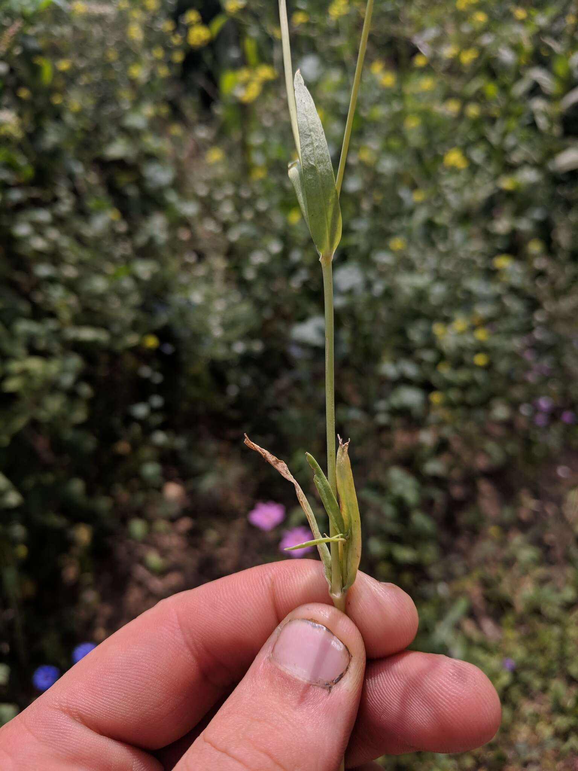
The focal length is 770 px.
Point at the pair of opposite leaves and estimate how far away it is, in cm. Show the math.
Pixel: (315, 177)
Edge pixels: (298, 70), (327, 258)
Apparent size = √((327 - 298)² + (258 - 70)²) = 190 px
True size ≈ 3.6 cm
Depth = focal length × true size / apparent size = 770 × 3.6 / 190 = 14.6 cm
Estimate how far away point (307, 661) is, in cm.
16.8
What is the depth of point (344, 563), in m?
0.16
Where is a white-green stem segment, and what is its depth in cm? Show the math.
Pixel: (330, 418)
Edge pixels: (327, 258), (336, 606)
Apparent size = √((336 - 327)² + (606 - 258)²) = 348 px
True size ≈ 6.9 cm
Depth = focal length × true size / apparent size = 770 × 6.9 / 348 = 15.3 cm
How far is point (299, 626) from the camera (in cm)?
17.2
